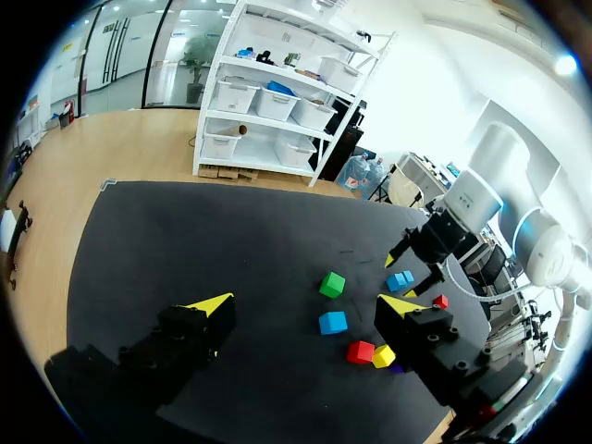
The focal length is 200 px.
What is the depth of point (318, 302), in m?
0.30
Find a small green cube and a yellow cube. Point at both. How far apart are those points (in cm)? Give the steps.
Small green cube: at (331, 287), depth: about 30.1 cm
Yellow cube: at (383, 358), depth: about 23.8 cm
Difference in the image plane: about 13.8 cm
Depth difference = 30.1 - 23.8 = 6.3 cm
Straight-line distance = sqrt(difference in the image plane^2 + depth difference^2) = sqrt(13.8^2 + 6.3^2) = 15.2 cm
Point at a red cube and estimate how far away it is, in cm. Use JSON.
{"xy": [361, 351], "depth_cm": 23.6}
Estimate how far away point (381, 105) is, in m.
1.96
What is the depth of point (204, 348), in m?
0.06
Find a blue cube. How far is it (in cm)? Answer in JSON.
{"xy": [334, 323], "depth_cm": 25.7}
